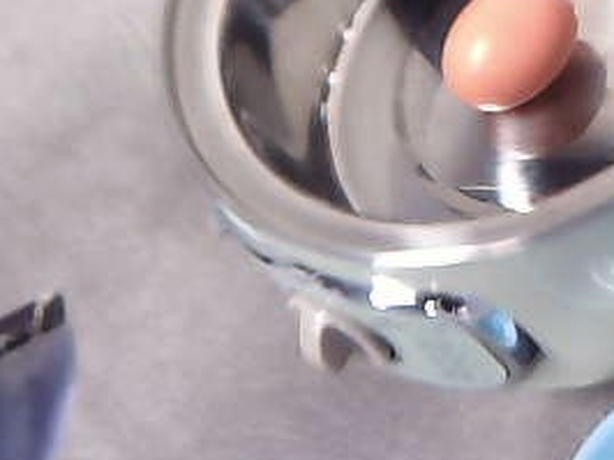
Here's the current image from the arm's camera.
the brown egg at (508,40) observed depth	366 millimeters
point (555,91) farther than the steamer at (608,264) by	100 millimeters
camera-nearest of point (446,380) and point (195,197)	point (446,380)
